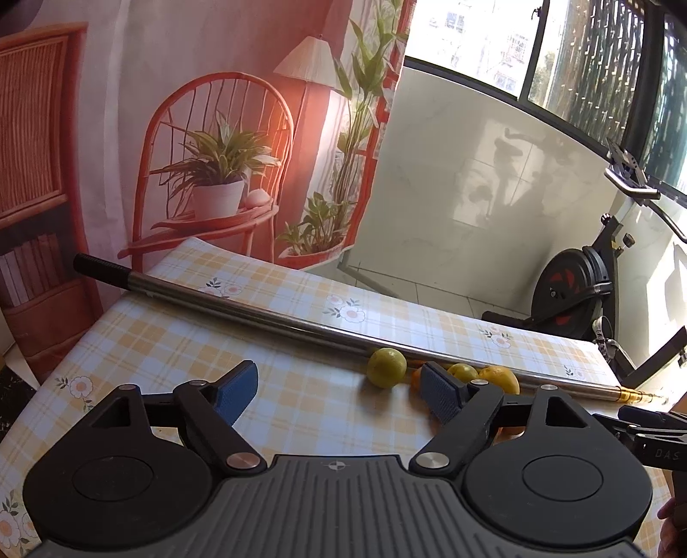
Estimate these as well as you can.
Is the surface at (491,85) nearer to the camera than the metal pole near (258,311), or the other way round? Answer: That's the metal pole near (258,311).
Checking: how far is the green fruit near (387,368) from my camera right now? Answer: Its depth is about 34.9 cm.
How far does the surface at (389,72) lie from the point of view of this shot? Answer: Its depth is about 90.9 cm.
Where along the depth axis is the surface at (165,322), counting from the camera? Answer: It's about 36.7 cm away.
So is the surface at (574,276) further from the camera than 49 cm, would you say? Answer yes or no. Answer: yes
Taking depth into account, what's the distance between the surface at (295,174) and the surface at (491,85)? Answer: About 107.3 cm apart.
